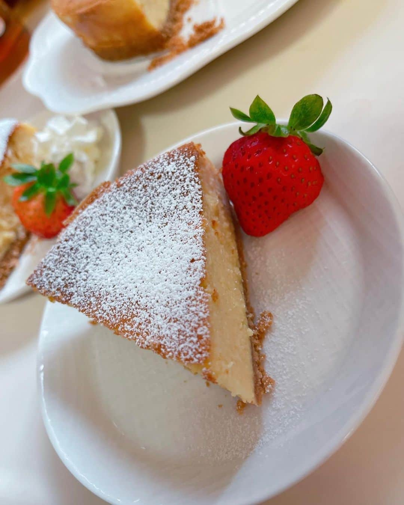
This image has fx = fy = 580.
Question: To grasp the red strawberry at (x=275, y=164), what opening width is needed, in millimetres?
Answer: 35

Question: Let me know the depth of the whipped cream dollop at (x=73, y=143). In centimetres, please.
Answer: 28.1

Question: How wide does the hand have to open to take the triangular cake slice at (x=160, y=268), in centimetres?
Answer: 6.2

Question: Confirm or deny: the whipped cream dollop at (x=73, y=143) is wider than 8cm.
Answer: no

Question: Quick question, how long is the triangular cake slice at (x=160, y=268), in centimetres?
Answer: 9.8

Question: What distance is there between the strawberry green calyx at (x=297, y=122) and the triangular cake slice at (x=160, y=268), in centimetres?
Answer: 6.9

